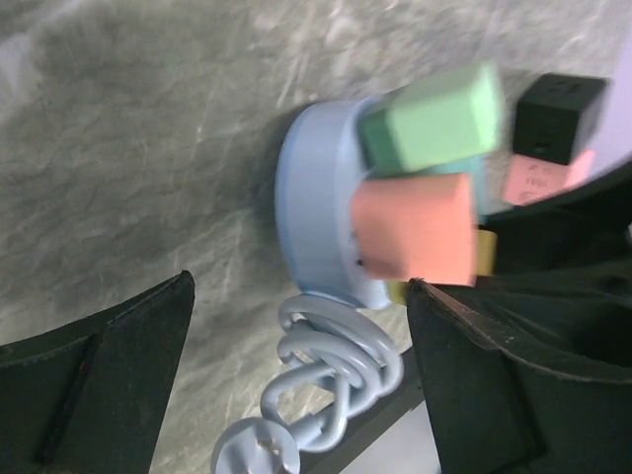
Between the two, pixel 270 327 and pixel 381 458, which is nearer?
pixel 270 327

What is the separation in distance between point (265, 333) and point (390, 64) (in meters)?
0.177

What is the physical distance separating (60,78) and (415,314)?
140mm

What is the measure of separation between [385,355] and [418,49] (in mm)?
184

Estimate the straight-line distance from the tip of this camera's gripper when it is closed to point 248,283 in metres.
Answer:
0.071

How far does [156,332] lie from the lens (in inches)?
4.54

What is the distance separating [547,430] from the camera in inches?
2.37

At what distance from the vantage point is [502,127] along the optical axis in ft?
1.195

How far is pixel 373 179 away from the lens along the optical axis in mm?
155

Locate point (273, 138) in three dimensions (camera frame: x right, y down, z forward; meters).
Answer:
(-0.020, -0.049, 0.187)

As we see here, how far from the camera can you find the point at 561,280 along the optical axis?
0.462ft

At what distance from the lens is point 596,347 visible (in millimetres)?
145

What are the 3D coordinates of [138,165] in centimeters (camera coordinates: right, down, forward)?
(-6.8, -2.8, 14.8)

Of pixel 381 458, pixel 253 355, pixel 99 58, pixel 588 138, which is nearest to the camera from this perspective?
pixel 99 58

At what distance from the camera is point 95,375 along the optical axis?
84 mm

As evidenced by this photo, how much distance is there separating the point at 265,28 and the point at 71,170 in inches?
3.75

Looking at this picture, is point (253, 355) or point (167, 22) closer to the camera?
point (167, 22)

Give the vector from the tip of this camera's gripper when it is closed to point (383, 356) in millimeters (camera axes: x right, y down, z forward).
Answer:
(35, 33, 16)

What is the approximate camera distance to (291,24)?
6.66 inches

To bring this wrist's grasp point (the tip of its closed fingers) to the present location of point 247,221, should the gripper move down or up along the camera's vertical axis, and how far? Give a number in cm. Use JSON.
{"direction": "up", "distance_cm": 2.7}

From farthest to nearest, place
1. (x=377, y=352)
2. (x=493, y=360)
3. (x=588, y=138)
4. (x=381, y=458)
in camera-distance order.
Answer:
(x=381, y=458) → (x=588, y=138) → (x=377, y=352) → (x=493, y=360)

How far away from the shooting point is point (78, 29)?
0.391 feet

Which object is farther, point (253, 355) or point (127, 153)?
point (253, 355)

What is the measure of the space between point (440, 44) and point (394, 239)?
17.2cm

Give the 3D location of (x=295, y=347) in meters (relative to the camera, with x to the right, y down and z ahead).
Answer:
(-0.008, 0.047, 0.170)

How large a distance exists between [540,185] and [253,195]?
13.27 inches

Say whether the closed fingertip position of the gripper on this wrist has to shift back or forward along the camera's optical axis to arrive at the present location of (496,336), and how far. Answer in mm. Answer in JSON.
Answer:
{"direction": "back", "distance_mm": 61}
